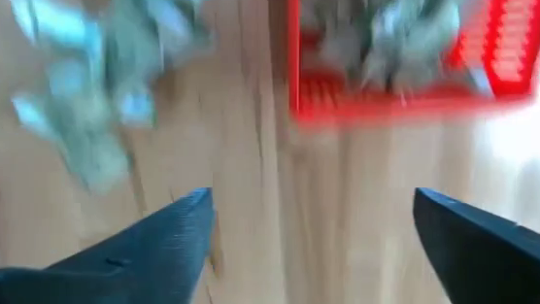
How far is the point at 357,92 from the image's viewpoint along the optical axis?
184mm

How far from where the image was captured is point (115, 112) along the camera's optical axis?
6.63 inches

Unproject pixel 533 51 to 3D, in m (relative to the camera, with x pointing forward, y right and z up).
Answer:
(0.177, 0.157, 0.060)

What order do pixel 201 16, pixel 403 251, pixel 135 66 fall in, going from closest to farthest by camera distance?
pixel 135 66 < pixel 201 16 < pixel 403 251

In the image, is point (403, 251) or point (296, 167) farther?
point (403, 251)

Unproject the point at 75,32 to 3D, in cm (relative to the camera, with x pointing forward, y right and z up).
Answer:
(15.7, -9.5, 5.8)

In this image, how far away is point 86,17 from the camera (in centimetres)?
16.4

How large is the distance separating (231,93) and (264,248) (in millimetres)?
115

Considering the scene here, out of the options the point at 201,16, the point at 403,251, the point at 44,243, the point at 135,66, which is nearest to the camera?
the point at 135,66

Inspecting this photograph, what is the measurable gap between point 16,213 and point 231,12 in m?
0.170

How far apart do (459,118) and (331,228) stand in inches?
5.14

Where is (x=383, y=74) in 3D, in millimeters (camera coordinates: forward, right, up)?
(193, 71, 49)

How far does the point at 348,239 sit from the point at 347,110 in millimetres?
128

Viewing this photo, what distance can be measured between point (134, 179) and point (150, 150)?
0.021 meters

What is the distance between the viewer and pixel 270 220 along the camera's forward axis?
22.8 centimetres

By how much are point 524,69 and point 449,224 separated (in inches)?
6.30

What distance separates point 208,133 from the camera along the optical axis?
0.653 ft

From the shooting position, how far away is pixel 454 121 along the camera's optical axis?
23.5 centimetres

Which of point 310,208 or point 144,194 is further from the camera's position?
point 310,208

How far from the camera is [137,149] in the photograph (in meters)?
0.193

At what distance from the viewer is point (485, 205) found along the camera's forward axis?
0.879 ft

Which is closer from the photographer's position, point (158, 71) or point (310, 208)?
point (158, 71)

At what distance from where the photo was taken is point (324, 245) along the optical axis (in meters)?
0.244
